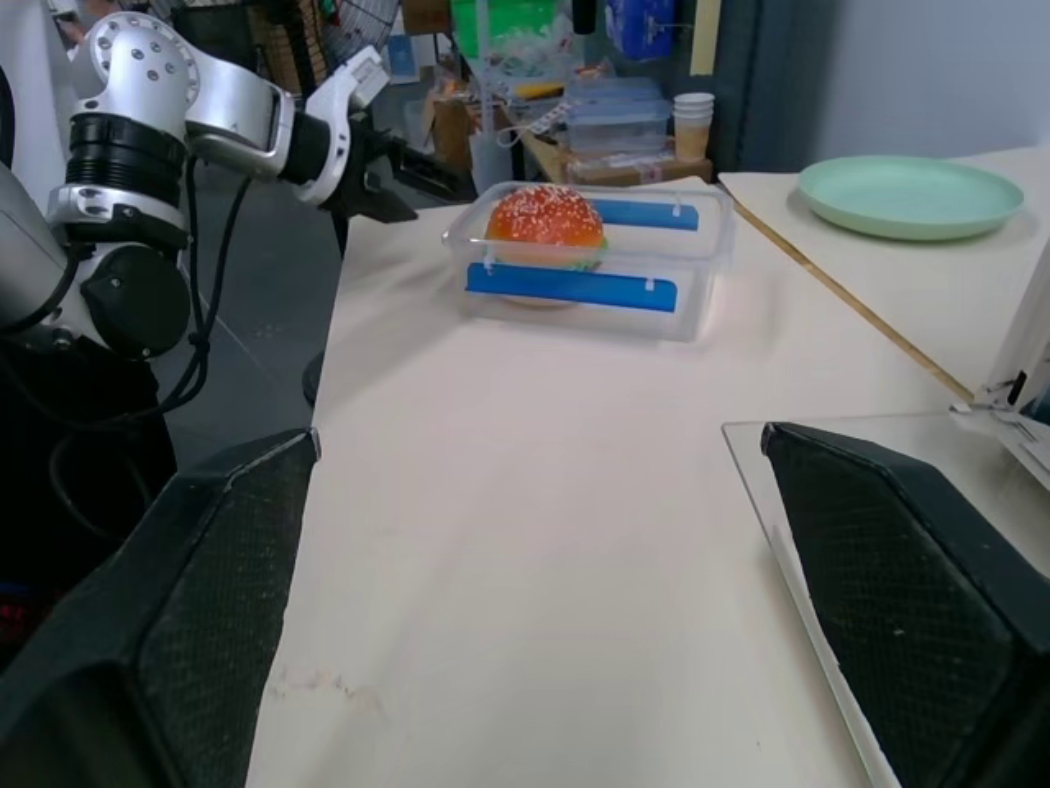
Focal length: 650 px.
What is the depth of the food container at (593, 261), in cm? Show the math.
Actual size ≈ 18.2 cm
Edges: (453, 257), (723, 265)
Size in the image = √((723 − 453)² + (265 − 257)²) = 270 px
Distance from the camera = focal length × actual size / size in the image = 650 × 18.2 / 270 = 43.8 cm
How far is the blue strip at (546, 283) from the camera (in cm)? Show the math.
Actual size ≈ 14.2 cm
Edges: (469, 275), (676, 297)
Size in the image = √((676 − 469)² + (297 − 275)²) = 208 px
Distance from the camera = focal length × actual size / size in the image = 650 × 14.2 / 208 = 44.4 cm
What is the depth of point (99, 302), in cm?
34.0
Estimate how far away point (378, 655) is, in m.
0.27
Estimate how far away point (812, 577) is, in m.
0.09
